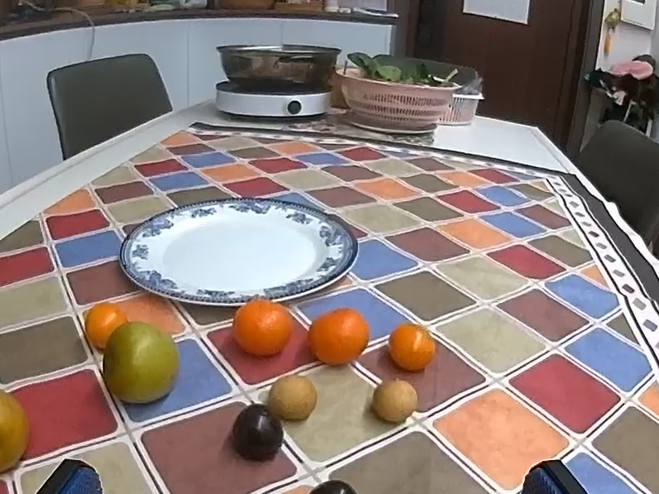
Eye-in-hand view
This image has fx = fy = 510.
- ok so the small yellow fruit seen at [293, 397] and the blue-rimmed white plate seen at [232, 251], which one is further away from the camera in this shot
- The blue-rimmed white plate.
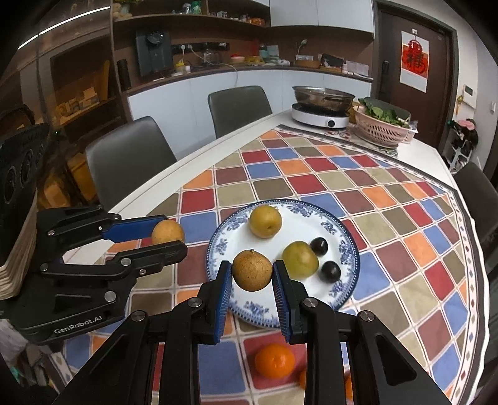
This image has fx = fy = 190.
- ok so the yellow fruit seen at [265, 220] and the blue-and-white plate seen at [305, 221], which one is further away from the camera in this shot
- The blue-and-white plate.
